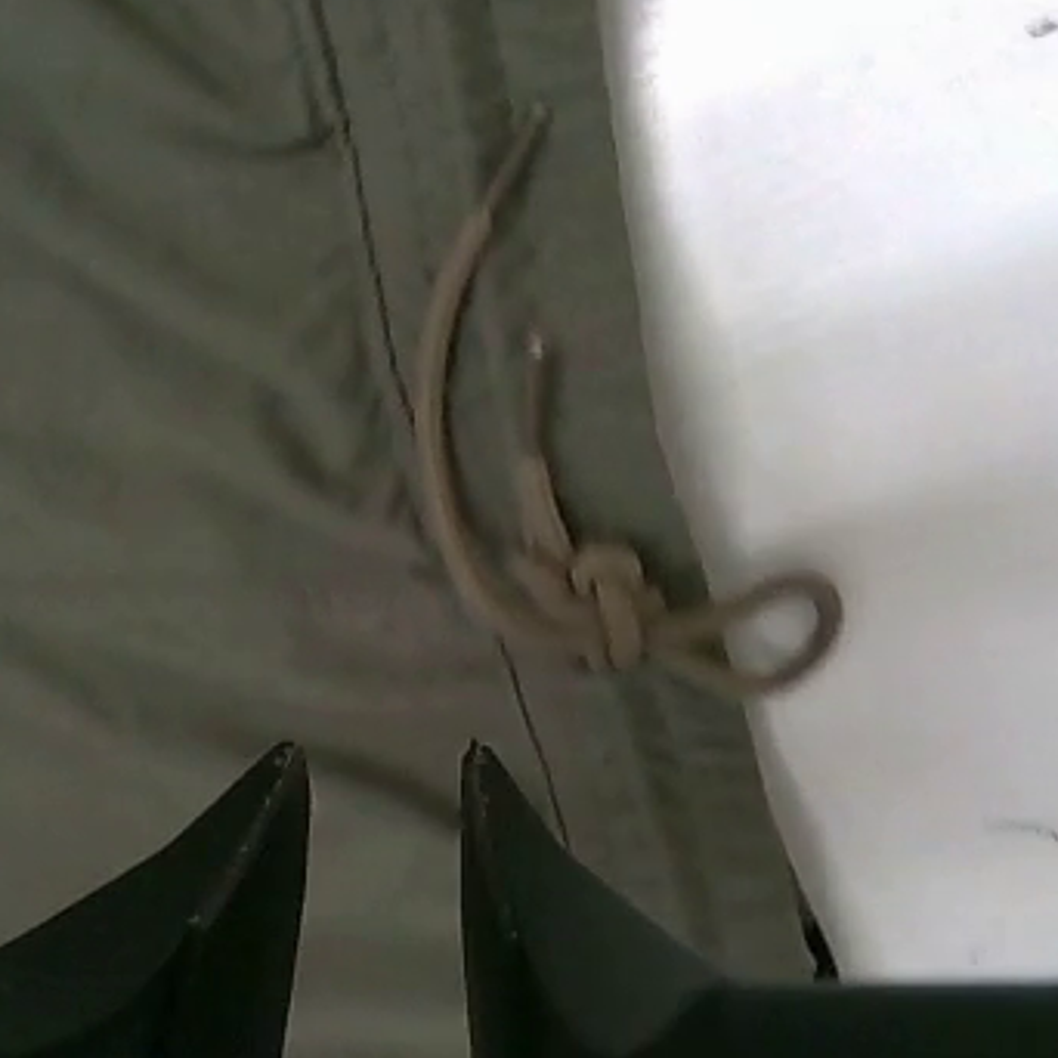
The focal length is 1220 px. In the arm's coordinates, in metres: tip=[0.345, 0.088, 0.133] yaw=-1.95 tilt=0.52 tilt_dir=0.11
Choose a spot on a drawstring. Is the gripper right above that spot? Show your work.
Drawstring: pixel (576, 601)
Where the gripper would land: (538, 504)
Error right in the picture: about 0.010 m
Error up in the picture: about -0.019 m
Picture right, in the arm's axes = (cos(yaw), sin(yaw)) = (cos(-1.95), sin(-1.95)) = (-0.370, -0.929)
Picture up, in the arm's axes = (-sin(yaw), cos(yaw)) = (0.929, -0.370)
Move = error right * picture right + error up * picture up = 0.010 * (-0.370, -0.929) + (-0.019) * (0.929, -0.370) = (-0.021, -0.002) m
Goal = tip + move = (0.345, 0.088) + (-0.021, -0.002) = (0.324, 0.086) m
Length of the move = sqrt((-0.021)^2 + (-0.002)^2) = 0.021 m
Lined up (within 0.02 m)? 0.021 >= 0.02, so no
